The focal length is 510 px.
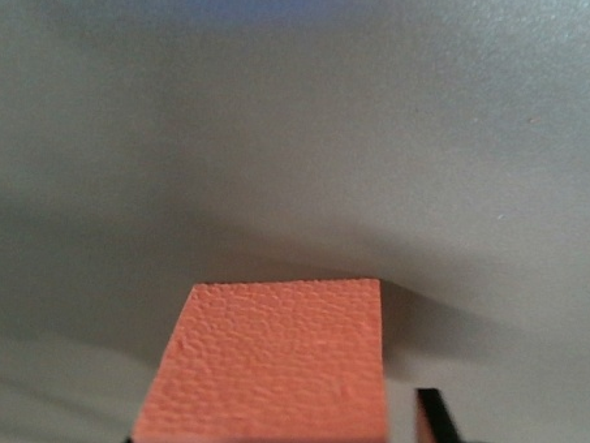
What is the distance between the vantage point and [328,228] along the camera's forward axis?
15.1 cm

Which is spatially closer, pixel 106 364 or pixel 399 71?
pixel 399 71

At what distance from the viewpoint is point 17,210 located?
0.16 m

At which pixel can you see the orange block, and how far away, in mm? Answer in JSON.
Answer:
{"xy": [266, 368], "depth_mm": 128}

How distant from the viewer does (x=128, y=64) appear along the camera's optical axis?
0.14 meters

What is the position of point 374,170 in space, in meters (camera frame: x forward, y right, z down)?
(0.141, 0.023, -0.014)

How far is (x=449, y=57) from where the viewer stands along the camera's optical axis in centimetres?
12.5

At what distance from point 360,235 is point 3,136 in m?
0.11

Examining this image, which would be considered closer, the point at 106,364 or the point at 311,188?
the point at 311,188

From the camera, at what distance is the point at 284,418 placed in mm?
112

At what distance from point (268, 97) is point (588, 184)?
9.2cm

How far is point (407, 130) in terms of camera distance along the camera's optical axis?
0.14 metres

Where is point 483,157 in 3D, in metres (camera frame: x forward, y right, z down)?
(0.135, 0.052, -0.018)

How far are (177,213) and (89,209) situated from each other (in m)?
0.03

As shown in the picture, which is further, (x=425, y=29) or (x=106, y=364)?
(x=106, y=364)

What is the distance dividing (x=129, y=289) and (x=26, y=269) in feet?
0.11

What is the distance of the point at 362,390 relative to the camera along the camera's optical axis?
116mm

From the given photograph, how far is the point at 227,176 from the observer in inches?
5.78
